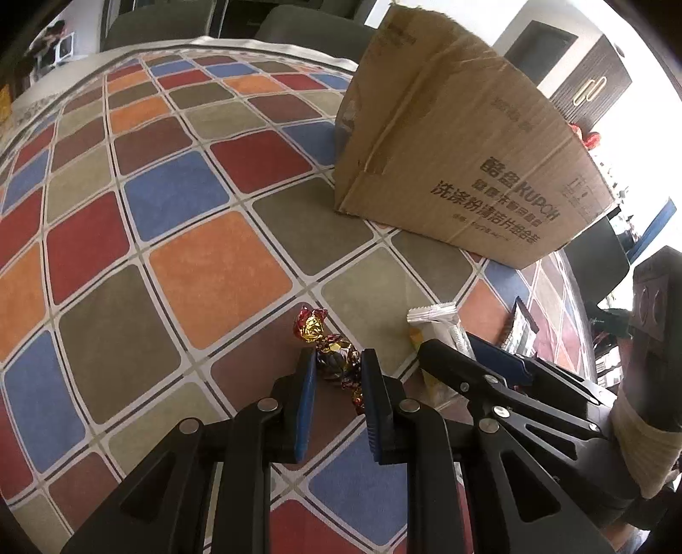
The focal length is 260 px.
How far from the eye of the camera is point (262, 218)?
0.162 meters

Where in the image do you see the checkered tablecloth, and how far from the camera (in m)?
[179, 264], 0.129 m

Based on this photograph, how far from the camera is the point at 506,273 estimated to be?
23.9 cm

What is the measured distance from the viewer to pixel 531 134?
99 mm

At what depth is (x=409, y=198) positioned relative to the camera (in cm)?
16.4

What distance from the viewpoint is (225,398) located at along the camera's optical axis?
11.1cm

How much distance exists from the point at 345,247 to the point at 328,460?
0.130m

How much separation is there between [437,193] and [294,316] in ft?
0.394

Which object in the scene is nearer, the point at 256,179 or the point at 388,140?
the point at 388,140

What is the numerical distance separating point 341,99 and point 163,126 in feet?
0.766

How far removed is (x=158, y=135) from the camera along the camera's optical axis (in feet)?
0.533

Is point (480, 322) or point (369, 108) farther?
point (480, 322)

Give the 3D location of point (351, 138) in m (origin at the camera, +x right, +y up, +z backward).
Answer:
(0.010, 0.105, -0.161)

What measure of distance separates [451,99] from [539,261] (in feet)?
1.026

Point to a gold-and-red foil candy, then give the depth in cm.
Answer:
(335, 353), 11.7 cm

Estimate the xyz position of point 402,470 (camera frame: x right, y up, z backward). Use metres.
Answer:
(0.037, -0.104, -0.121)

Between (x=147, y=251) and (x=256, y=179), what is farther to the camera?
(x=256, y=179)

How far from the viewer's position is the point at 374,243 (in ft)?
0.608

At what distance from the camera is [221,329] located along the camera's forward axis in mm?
124
